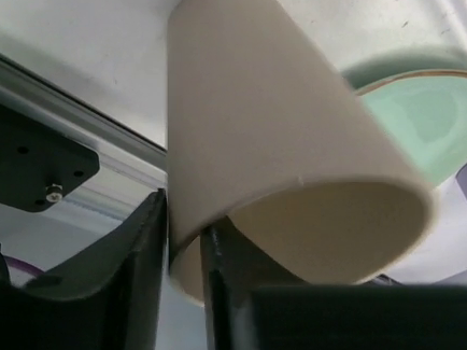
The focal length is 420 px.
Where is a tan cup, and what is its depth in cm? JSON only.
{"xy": [278, 150], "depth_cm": 12.0}
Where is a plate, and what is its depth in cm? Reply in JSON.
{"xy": [438, 112], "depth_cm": 30.1}
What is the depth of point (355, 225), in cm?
16.8
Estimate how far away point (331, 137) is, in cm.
12.2
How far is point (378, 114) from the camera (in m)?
0.294
